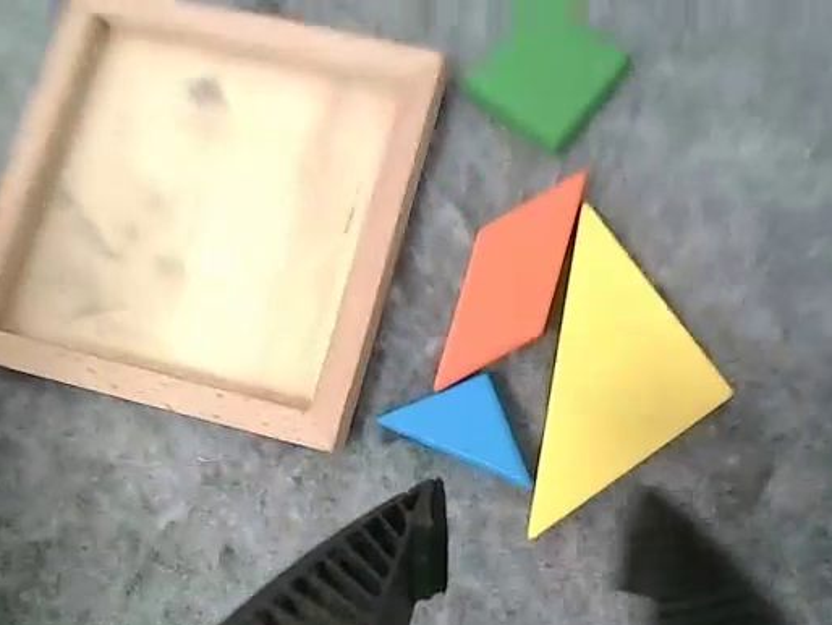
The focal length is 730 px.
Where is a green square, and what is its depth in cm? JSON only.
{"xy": [546, 78], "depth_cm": 21.8}
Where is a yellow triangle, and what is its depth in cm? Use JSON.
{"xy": [615, 358], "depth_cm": 20.8}
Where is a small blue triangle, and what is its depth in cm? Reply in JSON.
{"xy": [462, 425], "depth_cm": 20.4}
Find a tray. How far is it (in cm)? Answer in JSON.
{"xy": [382, 258], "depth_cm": 21.3}
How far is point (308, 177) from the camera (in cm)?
23.0
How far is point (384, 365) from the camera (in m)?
0.217
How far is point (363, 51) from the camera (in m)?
0.225
